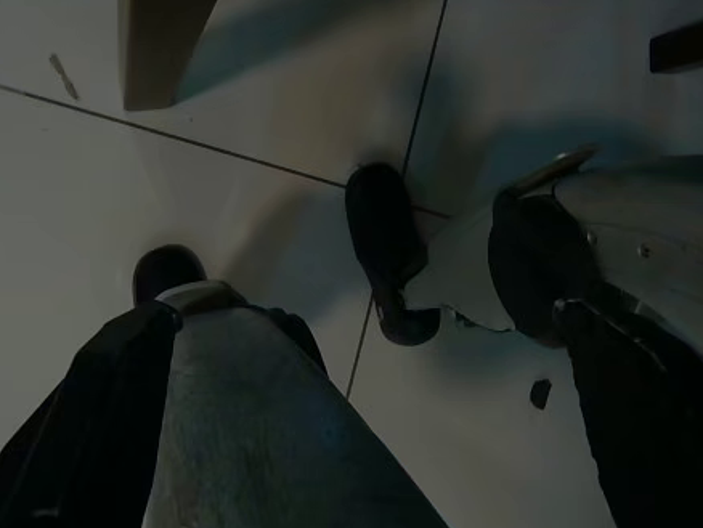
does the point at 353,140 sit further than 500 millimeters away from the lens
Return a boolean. true
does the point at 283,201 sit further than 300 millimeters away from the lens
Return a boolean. true
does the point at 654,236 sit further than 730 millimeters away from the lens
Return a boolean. false
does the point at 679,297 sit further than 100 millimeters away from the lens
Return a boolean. true
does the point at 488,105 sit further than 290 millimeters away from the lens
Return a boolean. true
